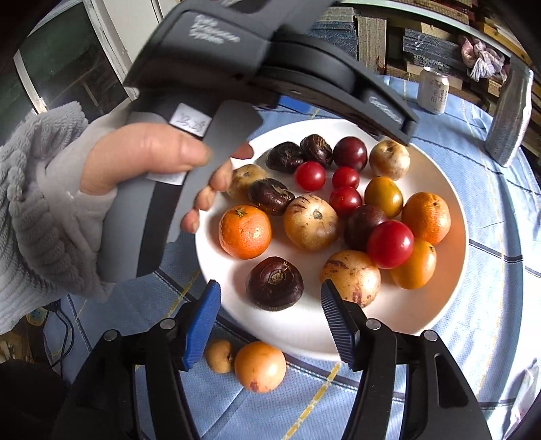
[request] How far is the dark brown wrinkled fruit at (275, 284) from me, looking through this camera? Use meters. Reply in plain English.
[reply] The dark brown wrinkled fruit at (275, 284) has a depth from the camera of 0.146 meters.
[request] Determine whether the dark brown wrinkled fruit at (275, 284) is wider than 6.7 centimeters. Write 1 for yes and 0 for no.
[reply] 0
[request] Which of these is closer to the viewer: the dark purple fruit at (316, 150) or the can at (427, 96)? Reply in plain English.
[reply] Comparing the dark purple fruit at (316, 150) with the can at (427, 96), the nearer to the camera is the dark purple fruit.
